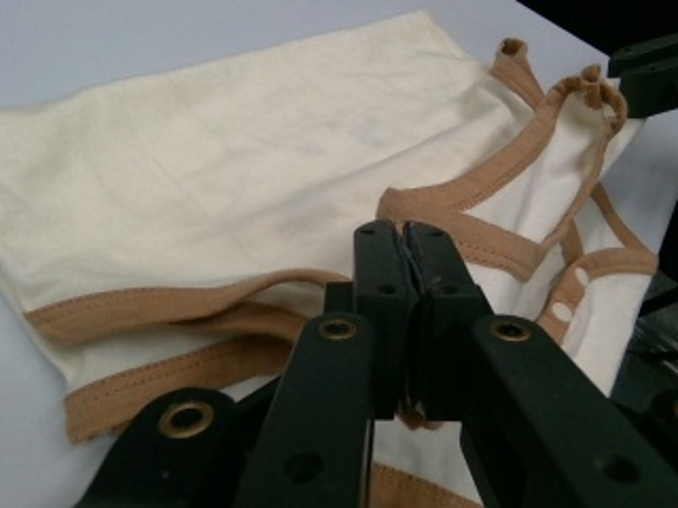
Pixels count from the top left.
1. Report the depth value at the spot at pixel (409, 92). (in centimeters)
26.1 cm, roughly.
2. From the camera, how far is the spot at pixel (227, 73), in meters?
I'd estimate 0.222 m.
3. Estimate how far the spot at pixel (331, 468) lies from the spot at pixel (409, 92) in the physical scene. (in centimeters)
About 24.5 cm.
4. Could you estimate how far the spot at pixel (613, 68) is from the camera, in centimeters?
Looks like 21.2 cm.
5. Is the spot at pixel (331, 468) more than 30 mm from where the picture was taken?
Yes
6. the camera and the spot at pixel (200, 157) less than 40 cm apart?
Yes
